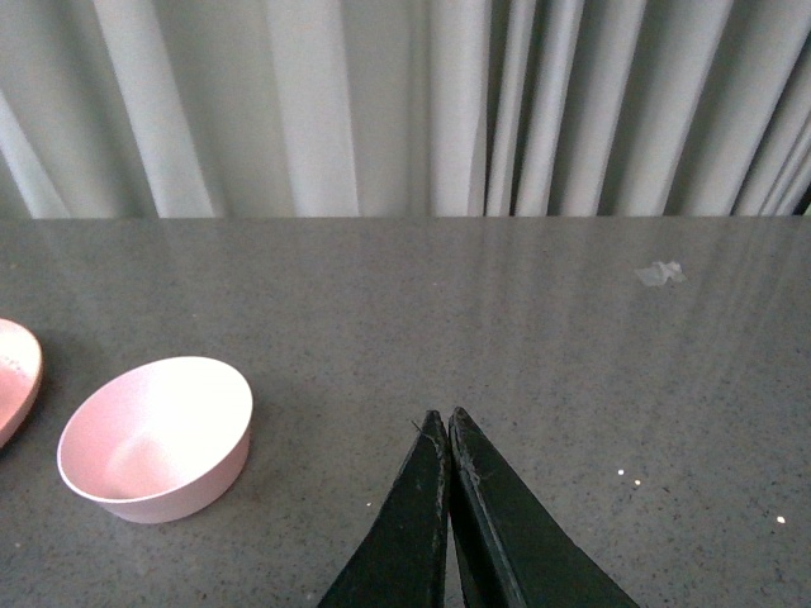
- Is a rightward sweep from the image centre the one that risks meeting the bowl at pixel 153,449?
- no
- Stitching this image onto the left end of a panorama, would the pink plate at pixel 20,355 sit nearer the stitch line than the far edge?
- no
